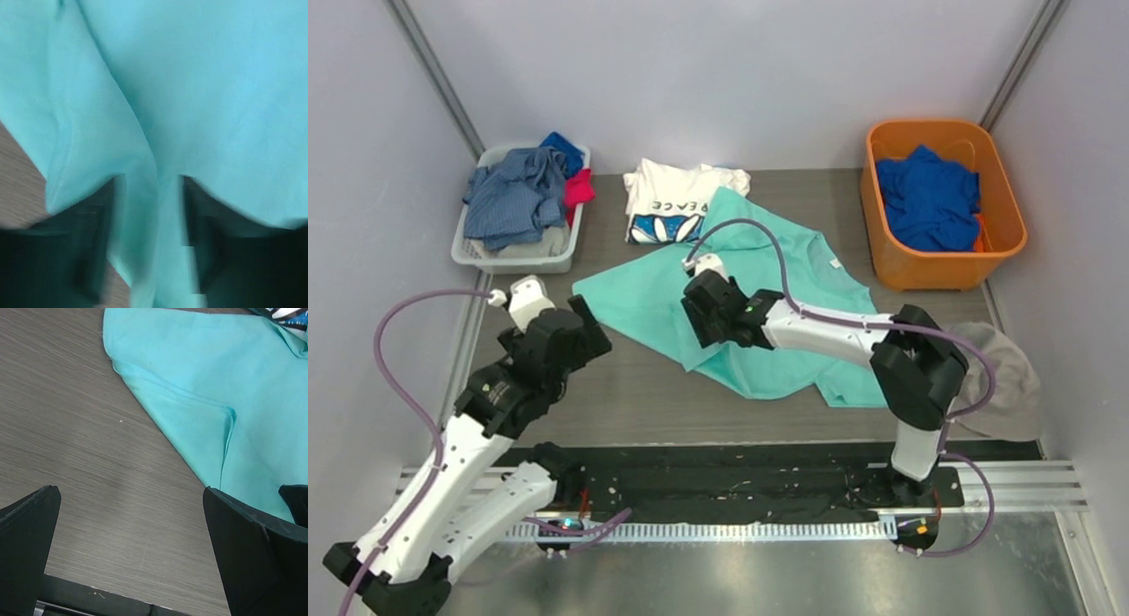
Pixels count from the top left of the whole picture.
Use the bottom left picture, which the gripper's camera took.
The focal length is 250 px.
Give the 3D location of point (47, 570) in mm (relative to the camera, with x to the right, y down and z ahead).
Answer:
(-131, 134, 299)

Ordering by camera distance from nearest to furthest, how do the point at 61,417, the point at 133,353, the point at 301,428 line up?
the point at 61,417 < the point at 133,353 < the point at 301,428

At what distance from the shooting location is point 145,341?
0.354 meters

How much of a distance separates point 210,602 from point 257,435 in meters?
0.254

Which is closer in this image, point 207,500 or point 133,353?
point 207,500

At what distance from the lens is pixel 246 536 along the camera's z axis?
0.316 feet

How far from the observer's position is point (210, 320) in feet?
1.272

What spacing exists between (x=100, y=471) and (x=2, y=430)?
0.427ft

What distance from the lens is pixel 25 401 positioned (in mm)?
304

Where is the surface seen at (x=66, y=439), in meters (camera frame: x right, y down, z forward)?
(-0.112, -0.029, 0.316)

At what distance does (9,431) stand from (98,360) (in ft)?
0.485

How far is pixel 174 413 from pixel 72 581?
25.9 cm

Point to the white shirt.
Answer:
(290,314)

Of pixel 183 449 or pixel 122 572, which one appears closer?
pixel 122 572

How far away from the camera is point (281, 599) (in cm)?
7.7

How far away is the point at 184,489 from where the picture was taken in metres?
0.359

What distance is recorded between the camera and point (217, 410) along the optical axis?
1.245 feet

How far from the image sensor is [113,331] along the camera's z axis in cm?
34.1
